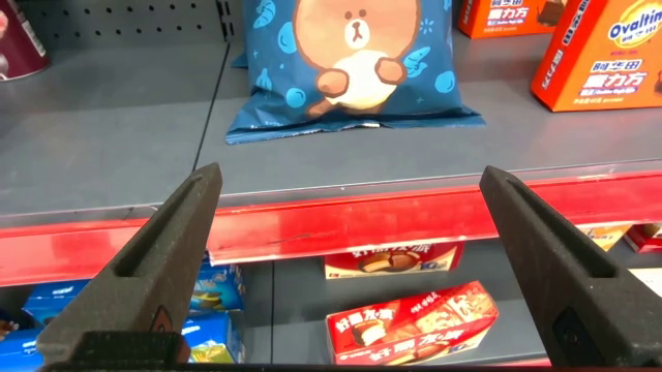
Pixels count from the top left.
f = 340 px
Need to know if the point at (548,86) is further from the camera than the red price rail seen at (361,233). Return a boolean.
true

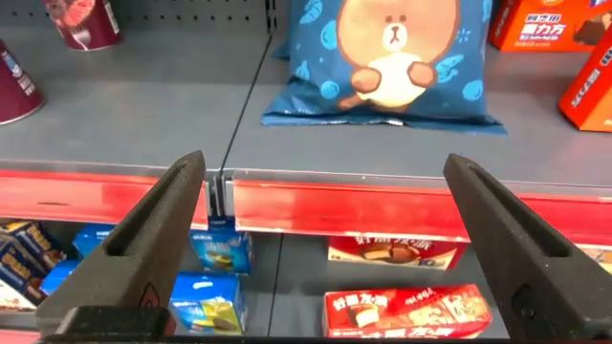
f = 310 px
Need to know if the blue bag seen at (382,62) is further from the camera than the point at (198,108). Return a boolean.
false

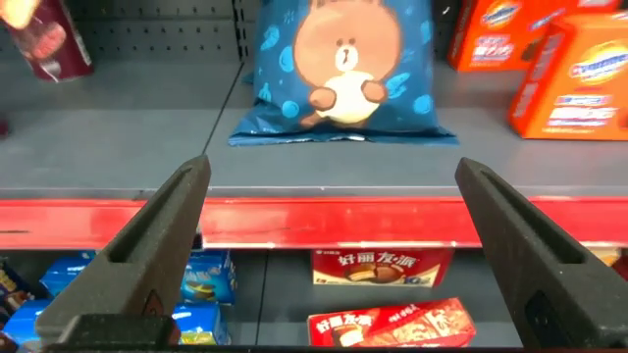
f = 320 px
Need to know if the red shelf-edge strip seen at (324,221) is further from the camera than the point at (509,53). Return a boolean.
false

